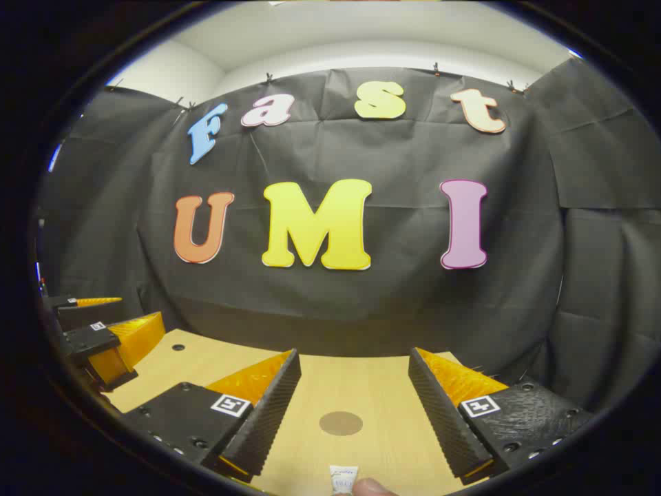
Q: Tell me the distance between the camera and the surface at (x=526, y=246). (in metres) Round it.
A: about 0.53 m
Q: Tell me the distance between the camera and the surface at (x=410, y=107). (in metres) Round it.
A: about 0.66 m
Q: Tell me the distance between the camera and the surface at (x=291, y=196). (in metres) Round it.
A: about 0.70 m
